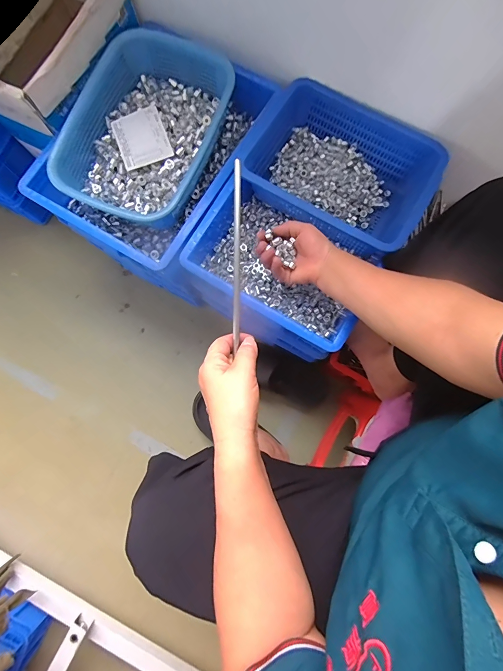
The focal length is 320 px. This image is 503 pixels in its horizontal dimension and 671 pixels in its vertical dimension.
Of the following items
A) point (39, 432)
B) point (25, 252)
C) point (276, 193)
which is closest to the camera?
point (276, 193)

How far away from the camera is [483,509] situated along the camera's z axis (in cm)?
19.2

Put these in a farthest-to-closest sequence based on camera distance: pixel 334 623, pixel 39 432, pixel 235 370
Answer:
pixel 39 432
pixel 235 370
pixel 334 623

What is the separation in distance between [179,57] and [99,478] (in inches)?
36.53

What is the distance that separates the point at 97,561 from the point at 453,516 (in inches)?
32.62

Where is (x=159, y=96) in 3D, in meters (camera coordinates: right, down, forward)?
(-0.180, -0.465, 0.629)

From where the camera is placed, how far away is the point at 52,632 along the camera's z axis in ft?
2.50

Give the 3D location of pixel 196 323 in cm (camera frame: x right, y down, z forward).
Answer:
(-14.7, -3.1, 86.4)

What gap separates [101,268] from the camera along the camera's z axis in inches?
34.42

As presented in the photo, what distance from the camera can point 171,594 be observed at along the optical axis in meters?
0.34

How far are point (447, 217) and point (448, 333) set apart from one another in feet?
0.69

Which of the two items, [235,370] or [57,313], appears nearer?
[235,370]

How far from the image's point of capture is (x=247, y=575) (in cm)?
28.9

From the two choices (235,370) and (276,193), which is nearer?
(235,370)

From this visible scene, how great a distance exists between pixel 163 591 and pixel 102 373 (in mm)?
584

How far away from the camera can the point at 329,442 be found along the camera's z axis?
2.260 ft

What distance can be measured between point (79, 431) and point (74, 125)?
665mm

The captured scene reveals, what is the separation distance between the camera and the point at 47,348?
2.663 ft

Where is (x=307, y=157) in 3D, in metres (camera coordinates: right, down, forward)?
(0.107, -0.337, 0.612)

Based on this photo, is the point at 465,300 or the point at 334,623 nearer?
the point at 334,623

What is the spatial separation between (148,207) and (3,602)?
0.74m

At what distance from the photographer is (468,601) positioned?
150 mm

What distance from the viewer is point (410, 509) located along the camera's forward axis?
9.38 inches
